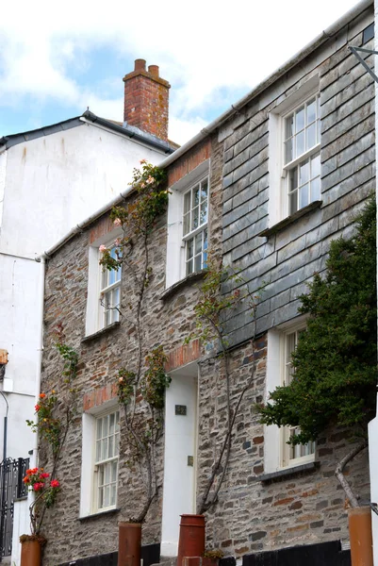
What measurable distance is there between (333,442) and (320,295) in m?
1.52

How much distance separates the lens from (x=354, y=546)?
32.5ft

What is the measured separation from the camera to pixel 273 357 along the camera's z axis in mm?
12797

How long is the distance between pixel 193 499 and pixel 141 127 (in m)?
12.3

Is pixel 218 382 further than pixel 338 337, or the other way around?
pixel 218 382

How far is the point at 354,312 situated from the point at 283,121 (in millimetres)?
3846

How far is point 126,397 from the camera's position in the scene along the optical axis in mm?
15672

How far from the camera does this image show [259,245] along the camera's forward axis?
13.5 meters

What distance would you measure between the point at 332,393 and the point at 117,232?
7.33m

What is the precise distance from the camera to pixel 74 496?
1675 centimetres

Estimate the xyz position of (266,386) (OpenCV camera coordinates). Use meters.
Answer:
(0.90, 1.20, 12.74)

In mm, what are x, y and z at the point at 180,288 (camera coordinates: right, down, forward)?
(-116, 71, 14984)

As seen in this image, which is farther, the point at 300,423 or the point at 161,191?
the point at 161,191

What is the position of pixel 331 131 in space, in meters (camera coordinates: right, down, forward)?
(1.62, -1.72, 12.48)

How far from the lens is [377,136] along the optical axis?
11016mm

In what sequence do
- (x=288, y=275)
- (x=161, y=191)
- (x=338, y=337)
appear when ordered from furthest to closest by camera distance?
(x=161, y=191), (x=288, y=275), (x=338, y=337)

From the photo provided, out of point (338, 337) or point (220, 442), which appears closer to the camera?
point (338, 337)

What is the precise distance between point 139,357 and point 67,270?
368 cm

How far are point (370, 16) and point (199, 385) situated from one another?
16.8ft

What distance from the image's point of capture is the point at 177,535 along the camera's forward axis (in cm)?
1426

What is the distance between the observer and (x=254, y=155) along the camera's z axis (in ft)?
45.9

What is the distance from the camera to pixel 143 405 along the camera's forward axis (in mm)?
15359

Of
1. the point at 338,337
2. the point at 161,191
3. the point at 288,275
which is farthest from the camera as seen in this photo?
the point at 161,191
